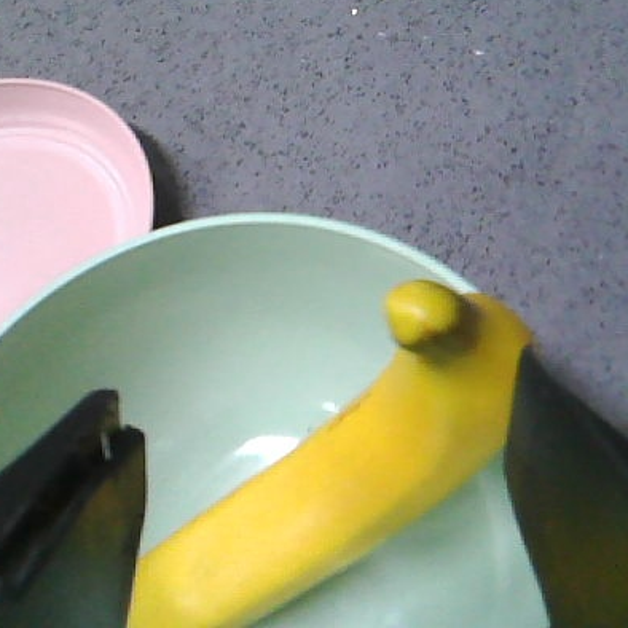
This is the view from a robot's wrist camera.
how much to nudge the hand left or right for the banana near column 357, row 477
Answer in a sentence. Compared with the fingertips, the banana near column 357, row 477 sits off to the side by 1.2 centimeters to the right.
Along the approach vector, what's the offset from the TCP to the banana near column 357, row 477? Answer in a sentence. The remaining forward travel before the fingers are even with the banana near column 357, row 477 is 8.8 centimeters.
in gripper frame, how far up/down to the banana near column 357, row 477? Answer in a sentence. In the gripper's own frame, the vertical correction needed to align with the banana near column 357, row 477 is 7.6 centimeters down.
